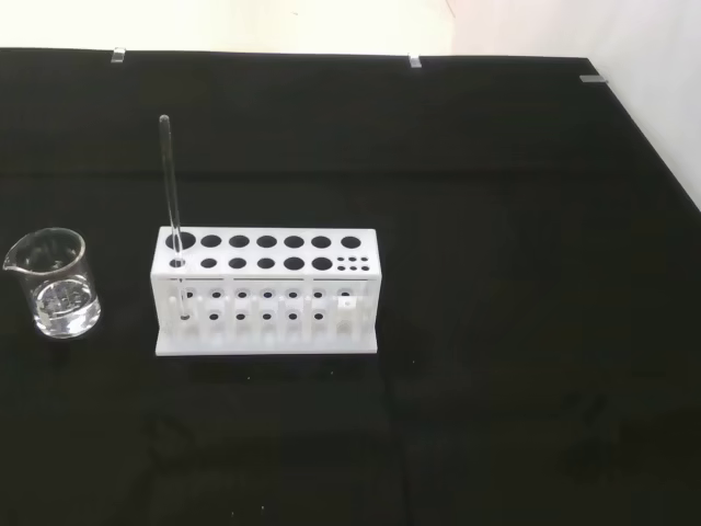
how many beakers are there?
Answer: just one
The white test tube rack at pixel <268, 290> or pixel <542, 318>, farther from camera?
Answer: Pixel <542, 318>.
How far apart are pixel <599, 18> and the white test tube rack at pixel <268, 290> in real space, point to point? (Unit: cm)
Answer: 90.3 cm.
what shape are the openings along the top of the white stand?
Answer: round
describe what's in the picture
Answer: A glass beaker with some clear liquid sits left of a white test tube rack holding a thin glass rod, all on a black-covered surface.
